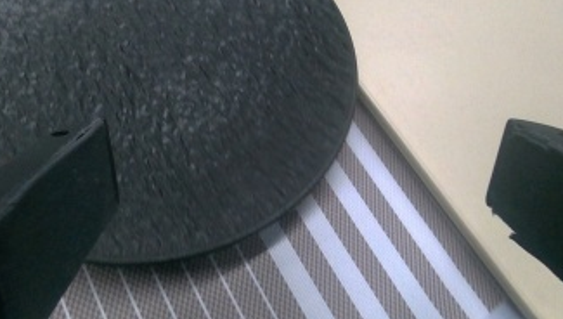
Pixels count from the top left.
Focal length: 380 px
estimated depth of the beige tray near (517, 54): 250 mm
the black textured plate near (146, 89) depth (from camera): 196 mm
camera range to the striped mat near (328, 304): 174 mm
the point at (525, 179) camera range: 79 mm
camera depth of the point at (165, 0): 217 mm
the point at (153, 153) depth: 179 mm
